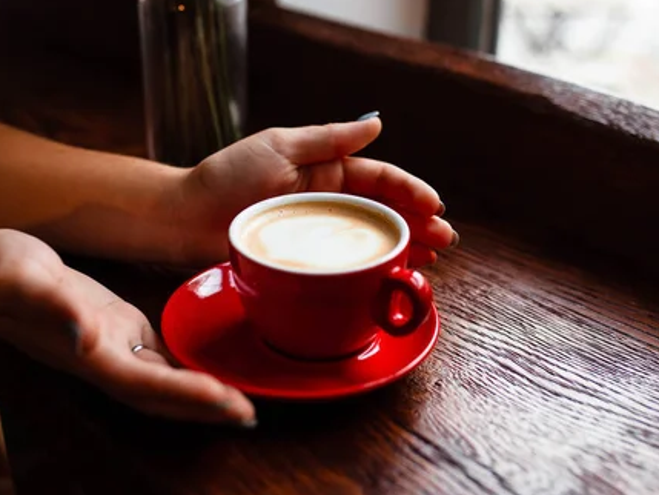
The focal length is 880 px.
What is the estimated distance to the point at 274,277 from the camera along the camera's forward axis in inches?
19.7

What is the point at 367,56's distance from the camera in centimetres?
84

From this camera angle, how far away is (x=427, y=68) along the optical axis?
2.61ft

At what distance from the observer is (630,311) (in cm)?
63

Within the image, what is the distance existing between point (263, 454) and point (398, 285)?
120 millimetres

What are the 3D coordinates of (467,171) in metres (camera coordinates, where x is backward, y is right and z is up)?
(-0.79, 0.12, 0.07)

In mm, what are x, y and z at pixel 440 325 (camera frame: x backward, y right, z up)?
(-601, 75, -53)

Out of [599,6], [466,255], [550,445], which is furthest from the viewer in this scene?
[599,6]

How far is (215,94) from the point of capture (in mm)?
810

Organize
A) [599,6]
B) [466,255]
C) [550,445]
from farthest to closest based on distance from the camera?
[599,6], [466,255], [550,445]

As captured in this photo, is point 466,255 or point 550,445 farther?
point 466,255

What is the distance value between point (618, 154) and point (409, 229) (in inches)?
8.1

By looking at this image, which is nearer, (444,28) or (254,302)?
(254,302)

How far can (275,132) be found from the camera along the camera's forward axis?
628 millimetres

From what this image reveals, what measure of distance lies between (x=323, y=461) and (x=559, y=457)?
13 cm

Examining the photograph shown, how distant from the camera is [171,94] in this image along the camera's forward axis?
81cm

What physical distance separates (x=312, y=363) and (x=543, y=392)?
0.46 ft

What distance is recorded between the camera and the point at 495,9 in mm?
1220

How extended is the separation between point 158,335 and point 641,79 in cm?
86

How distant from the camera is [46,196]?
0.68 m

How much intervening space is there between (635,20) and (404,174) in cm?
68

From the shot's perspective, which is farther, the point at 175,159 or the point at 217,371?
the point at 175,159

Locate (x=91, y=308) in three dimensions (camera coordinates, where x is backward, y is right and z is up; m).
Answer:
(-0.50, -0.13, -0.03)
